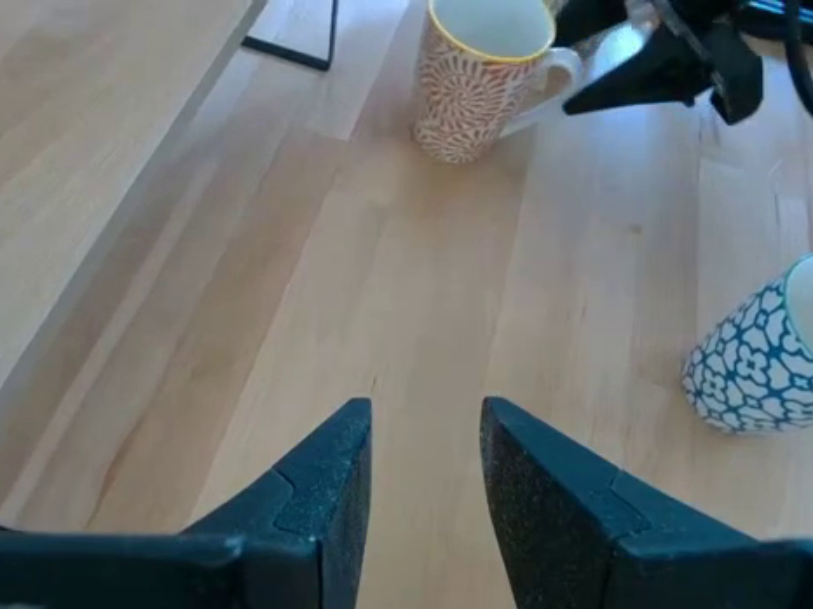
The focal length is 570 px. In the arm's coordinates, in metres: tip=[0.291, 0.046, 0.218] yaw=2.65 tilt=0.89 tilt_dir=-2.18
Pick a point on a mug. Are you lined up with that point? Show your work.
Mug: pixel (810, 358)
Going straight down, the gripper lands at: (332, 566)
Gap right in the picture ≈ 0.227 m
Gap up in the picture ≈ 0.084 m
Picture right, in the arm's axes = (cos(yaw), sin(yaw)) = (cos(2.65), sin(2.65)) = (-0.882, 0.472)
Picture up, in the arm's axes = (-sin(yaw), cos(yaw)) = (-0.472, -0.882)
Move = gap right × picture right + gap up × picture up = 0.227 × (-0.882, 0.472) + 0.084 × (-0.472, -0.882) = (-0.240, 0.033) m
New position = tip + move = (0.291, 0.046) + (-0.240, 0.033) = (0.051, 0.079) m
Length of the move = √((-0.240)² + 0.033²) = 0.242 m
Lined up (within 0.02 m)? 0.242 ≥ 0.02, so no
